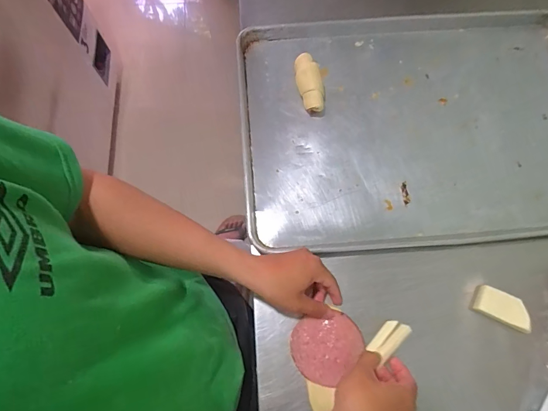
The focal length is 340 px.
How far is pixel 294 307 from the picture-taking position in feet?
1.424

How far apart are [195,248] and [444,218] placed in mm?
386

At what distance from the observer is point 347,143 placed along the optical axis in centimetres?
57.5

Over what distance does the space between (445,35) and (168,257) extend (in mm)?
630

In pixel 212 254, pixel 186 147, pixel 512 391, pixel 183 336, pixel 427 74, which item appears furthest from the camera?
pixel 186 147

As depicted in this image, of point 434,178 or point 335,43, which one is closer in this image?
point 434,178

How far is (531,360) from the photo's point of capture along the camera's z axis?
1.608 feet

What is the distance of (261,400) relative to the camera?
46.7 cm

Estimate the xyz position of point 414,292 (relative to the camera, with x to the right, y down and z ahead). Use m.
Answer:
(0.206, 0.127, 0.505)

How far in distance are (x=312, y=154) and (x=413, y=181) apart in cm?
16.9

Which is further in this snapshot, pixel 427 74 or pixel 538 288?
pixel 427 74

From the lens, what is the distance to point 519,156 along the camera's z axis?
0.585 metres

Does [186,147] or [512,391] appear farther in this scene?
[186,147]

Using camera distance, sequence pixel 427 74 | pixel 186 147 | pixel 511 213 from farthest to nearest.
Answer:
1. pixel 186 147
2. pixel 427 74
3. pixel 511 213

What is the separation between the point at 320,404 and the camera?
0.454 metres

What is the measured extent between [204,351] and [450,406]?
34.6 centimetres

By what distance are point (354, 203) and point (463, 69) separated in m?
0.335

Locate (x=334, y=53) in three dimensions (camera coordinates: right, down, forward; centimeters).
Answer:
(11.2, -28.0, 63.5)

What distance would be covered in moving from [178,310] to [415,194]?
0.400 m

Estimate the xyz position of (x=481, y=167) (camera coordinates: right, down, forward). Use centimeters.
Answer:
(34.6, -6.3, 57.3)

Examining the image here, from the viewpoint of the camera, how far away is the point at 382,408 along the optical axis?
0.368m

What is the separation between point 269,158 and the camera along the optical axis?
1.871 ft

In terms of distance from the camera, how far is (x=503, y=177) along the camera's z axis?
570mm
